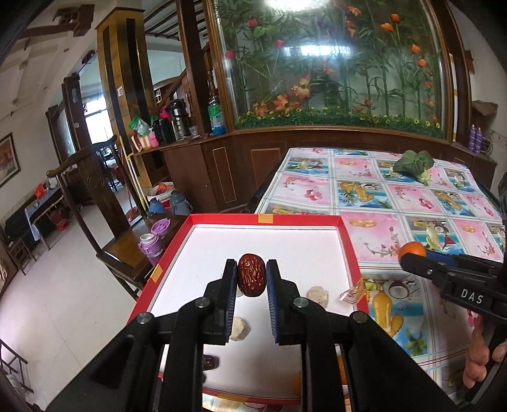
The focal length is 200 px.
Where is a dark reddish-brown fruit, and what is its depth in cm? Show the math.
Pixel: (250, 265)
Edge pixels: (251, 253), (252, 296)
Size in pixels = √((252 − 251)² + (296 − 253)²) = 43 px
Actual size ≈ 2.7 cm
Depth = focal length × actual size / size in pixels = 200 × 2.7 / 43 = 12.6 cm
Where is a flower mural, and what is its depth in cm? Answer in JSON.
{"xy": [310, 56], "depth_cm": 97.3}
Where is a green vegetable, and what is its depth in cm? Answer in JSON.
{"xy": [414, 163], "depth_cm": 40.2}
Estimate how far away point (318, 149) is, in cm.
65.1
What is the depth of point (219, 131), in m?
1.405
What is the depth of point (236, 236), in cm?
32.1
